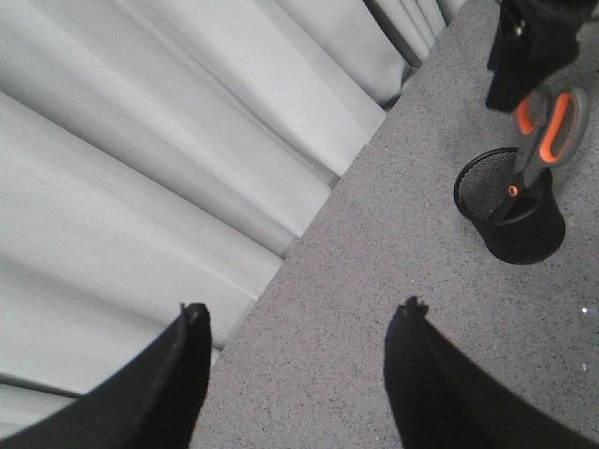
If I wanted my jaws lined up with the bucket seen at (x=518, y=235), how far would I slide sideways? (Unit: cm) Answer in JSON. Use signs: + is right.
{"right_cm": 21.2}
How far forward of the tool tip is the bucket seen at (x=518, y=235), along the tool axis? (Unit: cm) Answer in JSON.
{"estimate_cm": 30.3}
